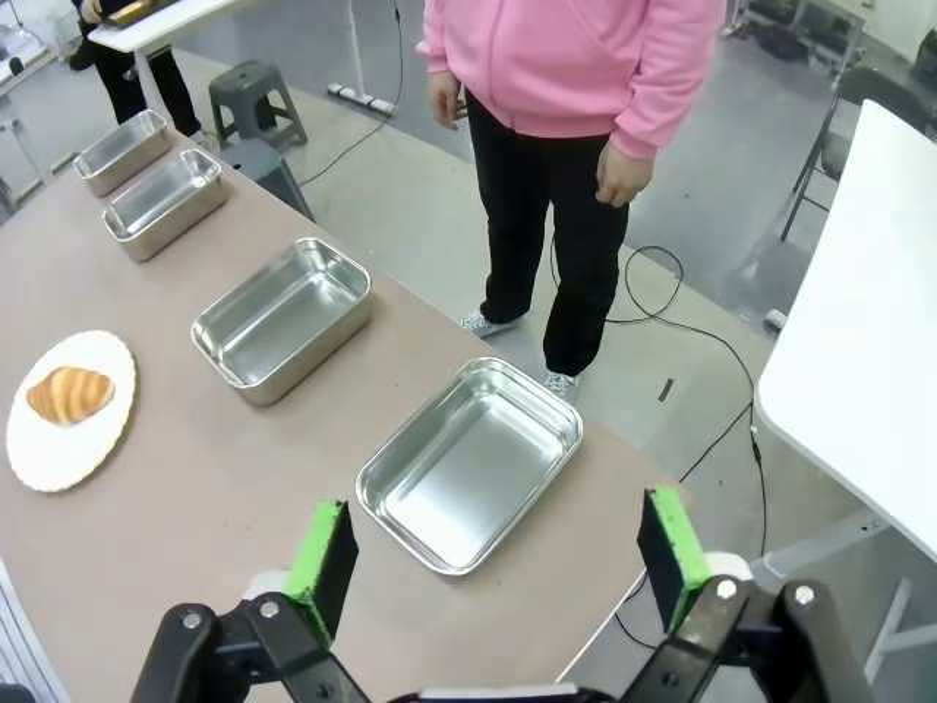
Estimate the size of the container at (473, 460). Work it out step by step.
True size ≈ 18.5 cm
Opposite edges: (400, 541), (538, 383)
Apparent size = √((538 - 400)² + (541 - 383)²) = 210 px
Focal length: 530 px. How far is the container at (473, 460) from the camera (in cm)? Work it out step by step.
Depth = focal length × true size / apparent size = 530 × 18.5 / 210 = 46.7 cm
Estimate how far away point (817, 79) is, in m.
2.75
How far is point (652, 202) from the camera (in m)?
1.99
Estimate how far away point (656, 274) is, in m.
1.77
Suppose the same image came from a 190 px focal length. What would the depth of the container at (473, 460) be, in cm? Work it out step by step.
Depth = focal length × true size / apparent size = 190 × 18.5 / 210 = 16.7 cm
